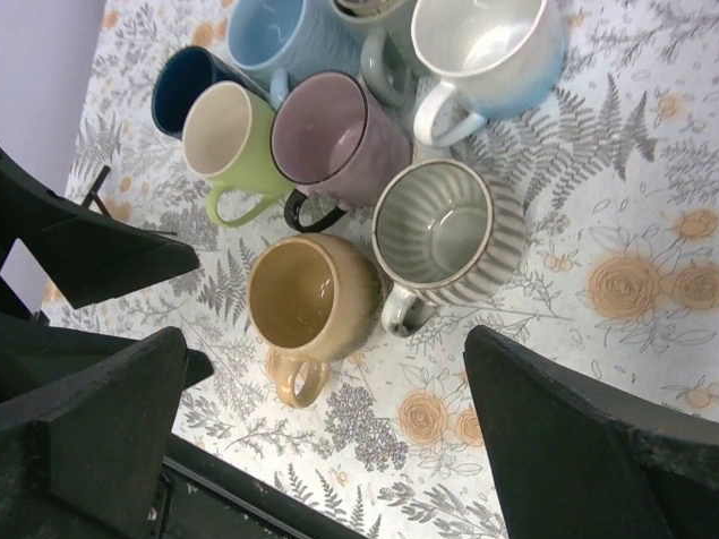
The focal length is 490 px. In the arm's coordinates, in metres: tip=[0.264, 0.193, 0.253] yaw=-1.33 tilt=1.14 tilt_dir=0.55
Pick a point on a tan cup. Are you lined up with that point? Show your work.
Tan cup: pixel (314, 280)
Going straight down, the gripper lands at: (520, 350)
Gap right in the picture ≈ -0.150 m
Gap up in the picture ≈ 0.061 m
Picture right, in the arm's axes = (cos(yaw), sin(yaw)) = (cos(-1.33), sin(-1.33)) = (0.238, -0.971)
Picture up, in the arm's axes = (-sin(yaw), cos(yaw)) = (0.971, 0.238)
Move = gap right · picture right + gap up · picture up = -0.150 · (0.238, -0.971) + 0.061 · (0.971, 0.238) = (0.024, 0.160) m
New position = tip + move = (0.264, 0.193) + (0.024, 0.160) = (0.288, 0.353) m
Length of the move = √(0.024² + 0.160²) = 0.162 m
Lined up (within 0.02 m)? 0.162 ≥ 0.02, so no
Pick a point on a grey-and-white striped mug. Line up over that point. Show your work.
Grey-and-white striped mug: pixel (447, 220)
Going straight down, the gripper lands at: (520, 350)
Gap right in the picture ≈ -0.047 m
Gap up in the picture ≈ 0.104 m
Picture right, in the arm's axes = (cos(yaw), sin(yaw)) = (cos(-1.33), sin(-1.33)) = (0.238, -0.971)
Picture up, in the arm's axes = (-sin(yaw), cos(yaw)) = (0.971, 0.238)
Move = gap right · picture right + gap up · picture up = -0.047 · (0.238, -0.971) + 0.104 · (0.971, 0.238) = (0.090, 0.070) m
New position = tip + move = (0.264, 0.193) + (0.090, 0.070) = (0.354, 0.263) m
Length of the move = √(0.090² + 0.070²) = 0.114 m
Lined up to begin with (within 0.02 m)? 0.114 ≥ 0.02, so no
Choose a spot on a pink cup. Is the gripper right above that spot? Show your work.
Pink cup: pixel (321, 130)
Going straight down, the gripper lands at: (520, 350)
Gap right in the picture ≈ -0.145 m
Gap up in the picture ≈ 0.195 m
Picture right, in the arm's axes = (cos(yaw), sin(yaw)) = (cos(-1.33), sin(-1.33)) = (0.238, -0.971)
Picture up, in the arm's axes = (-sin(yaw), cos(yaw)) = (0.971, 0.238)
Move = gap right · picture right + gap up · picture up = -0.145 · (0.238, -0.971) + 0.195 · (0.971, 0.238) = (0.155, 0.187) m
New position = tip + move = (0.264, 0.193) + (0.155, 0.187) = (0.419, 0.380) m
Length of the move = √(0.155² + 0.187²) = 0.243 m
Lined up (within 0.02 m)? 0.243 ≥ 0.02, so no
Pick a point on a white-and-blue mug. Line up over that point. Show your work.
White-and-blue mug: pixel (487, 42)
Going straight down, the gripper lands at: (520, 350)
Gap right in the picture ≈ -0.005 m
Gap up in the picture ≈ 0.245 m
Picture right, in the arm's axes = (cos(yaw), sin(yaw)) = (cos(-1.33), sin(-1.33)) = (0.238, -0.971)
Picture up, in the arm's axes = (-sin(yaw), cos(yaw)) = (0.971, 0.238)
Move = gap right · picture right + gap up · picture up = -0.005 · (0.238, -0.971) + 0.245 · (0.971, 0.238) = (0.237, 0.063) m
New position = tip + move = (0.264, 0.193) + (0.237, 0.063) = (0.501, 0.256) m
Length of the move = √(0.237² + 0.063²) = 0.245 m
Lined up to begin with (within 0.02 m)? 0.245 ≥ 0.02, so no
